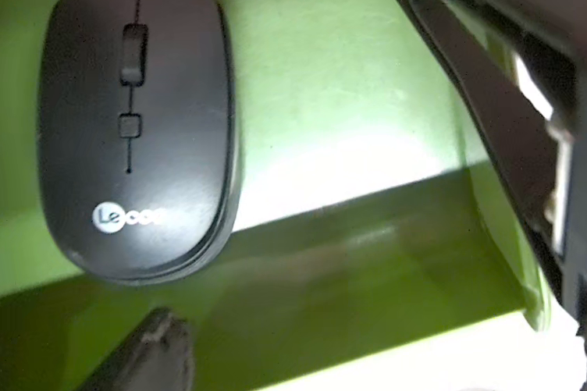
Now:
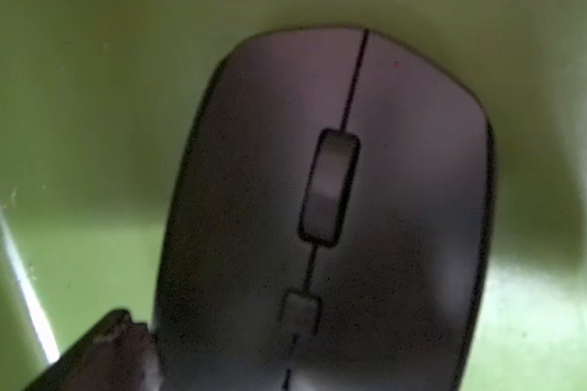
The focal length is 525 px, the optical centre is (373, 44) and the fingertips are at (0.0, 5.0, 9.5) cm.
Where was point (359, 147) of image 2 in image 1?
[148, 30]
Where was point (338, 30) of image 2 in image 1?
out of view
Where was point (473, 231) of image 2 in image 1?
[222, 75]
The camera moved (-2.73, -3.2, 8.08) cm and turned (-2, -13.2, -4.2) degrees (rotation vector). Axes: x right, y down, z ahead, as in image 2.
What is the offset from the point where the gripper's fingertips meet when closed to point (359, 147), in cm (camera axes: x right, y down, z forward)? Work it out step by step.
Match in image 1: (148, 30)
Lens distortion: small
Without the rotation = (148, 30) rotated by (2, 13.2, 4.2) degrees = (282, 2)
Disparity in y = 2 - 147 = -145 px
Pixels from centre = 2 - 44 = -42 px
Depth = (focal length * move down - pixels from centre * move ahead) / disparity = (525 * (-3.2) - (-42) * 8.08) / (-145) = (-1680 - (-339.36)) / (-145) = -1340.64 / (-145) = 9.2 cm
Right of the camera = (x - centre x) * depth / focal length = (359 - 373) * 9.2 / 525 = -0.2 cm
Down from the camera = (y - centre y) * depth / focal length = (147 - 44) * 9.2 / 525 = 1.8 cm
From the fingertips = (right, down, depth) - fingertips = (-0.2, 1.8, 9.2) - (0.0, 5.0, 9.5) = (-0.2, -3.2, -0.3) cm
Is that point where the fingertips would close? no
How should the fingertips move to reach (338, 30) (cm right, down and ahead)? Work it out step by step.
Match in image 1: out of view, so can't triangulate
Estimated depth ≈ 10.0 cm
Right of the camera = (x - centre x) * depth / focal length = (338 - 373) * 10.0 / 525 = -0.7 cm
Down from the camera = (y - centre y) * depth / focal length = (30 - 44) * 10.0 / 525 = -0.3 cm
From the fingertips = (right, down, depth) - fingertips = (-0.7, -0.3, 10.0) - (0.0, 5.0, 9.5) = (-0.7, -5.3, 0.5) cm
Is that point where the fingertips would close? no
